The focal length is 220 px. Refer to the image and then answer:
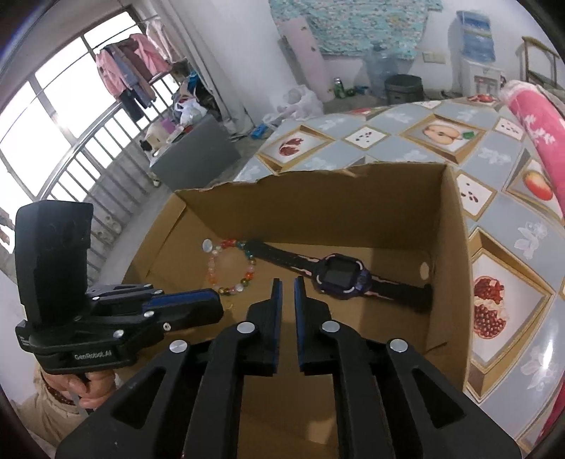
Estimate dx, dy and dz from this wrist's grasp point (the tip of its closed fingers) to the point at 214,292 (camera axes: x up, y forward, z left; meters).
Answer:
(-0.007, 0.016, 0.054)

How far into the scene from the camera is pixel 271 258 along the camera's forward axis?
0.26 m

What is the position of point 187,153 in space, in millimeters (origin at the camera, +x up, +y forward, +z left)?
(521, 1249, 667)

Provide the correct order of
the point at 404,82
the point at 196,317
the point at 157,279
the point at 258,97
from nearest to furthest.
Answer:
the point at 196,317, the point at 157,279, the point at 404,82, the point at 258,97

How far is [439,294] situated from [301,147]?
0.35 m

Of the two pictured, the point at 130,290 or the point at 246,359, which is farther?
the point at 130,290

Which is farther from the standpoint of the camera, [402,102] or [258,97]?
[258,97]

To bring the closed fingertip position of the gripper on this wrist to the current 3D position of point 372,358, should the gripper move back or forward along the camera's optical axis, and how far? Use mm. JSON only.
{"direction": "back", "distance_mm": 63}

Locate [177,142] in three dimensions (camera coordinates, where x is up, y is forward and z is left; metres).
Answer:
(0.578, 1.180, 0.719)

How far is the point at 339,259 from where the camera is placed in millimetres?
215

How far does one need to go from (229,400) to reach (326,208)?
6.65 inches

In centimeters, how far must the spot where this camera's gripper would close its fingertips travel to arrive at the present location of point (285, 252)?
13.0

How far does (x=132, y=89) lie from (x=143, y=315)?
2.10m

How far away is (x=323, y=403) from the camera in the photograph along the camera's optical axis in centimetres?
14.9

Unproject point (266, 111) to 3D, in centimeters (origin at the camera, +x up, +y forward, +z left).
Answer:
(96.9, 154.4, 17.9)

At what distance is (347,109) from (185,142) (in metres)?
1.16

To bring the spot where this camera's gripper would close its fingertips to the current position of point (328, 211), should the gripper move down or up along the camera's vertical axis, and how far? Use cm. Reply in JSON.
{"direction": "up", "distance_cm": 5.6}

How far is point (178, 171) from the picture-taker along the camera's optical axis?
4.204ft

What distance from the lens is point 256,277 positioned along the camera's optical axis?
260 millimetres

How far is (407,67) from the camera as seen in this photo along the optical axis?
108.6 cm

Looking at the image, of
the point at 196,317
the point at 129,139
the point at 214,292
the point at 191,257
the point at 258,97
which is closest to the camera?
the point at 196,317

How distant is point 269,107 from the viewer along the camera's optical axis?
4.930 ft

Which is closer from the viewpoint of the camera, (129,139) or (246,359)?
(246,359)

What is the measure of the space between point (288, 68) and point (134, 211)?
213.4 cm

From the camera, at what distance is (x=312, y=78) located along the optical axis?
1417mm

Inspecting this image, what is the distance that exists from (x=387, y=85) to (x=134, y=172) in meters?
2.50

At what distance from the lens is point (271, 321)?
87 millimetres
